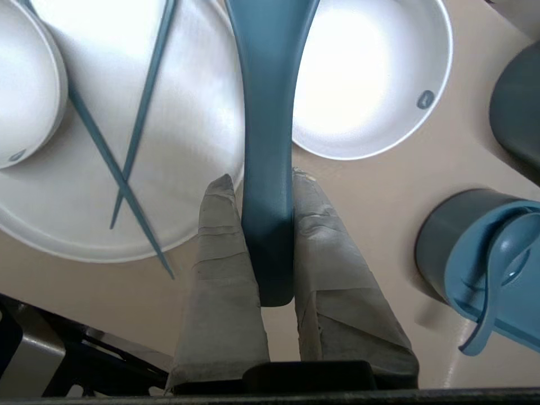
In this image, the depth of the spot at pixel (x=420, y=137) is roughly 34 centimetres.
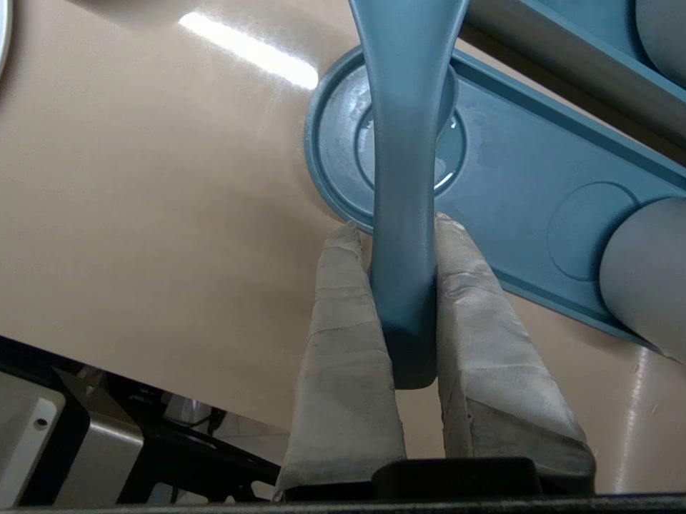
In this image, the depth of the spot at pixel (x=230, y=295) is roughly 35 centimetres.
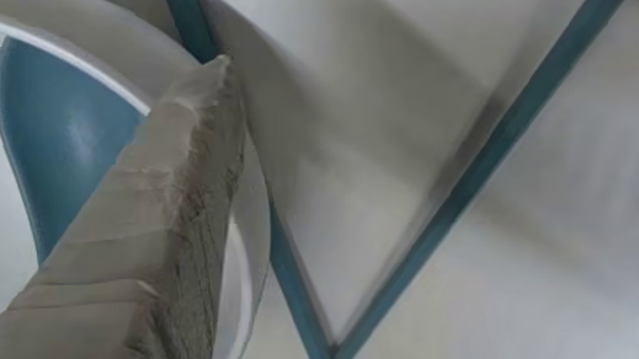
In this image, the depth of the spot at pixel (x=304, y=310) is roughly 25 centimetres.
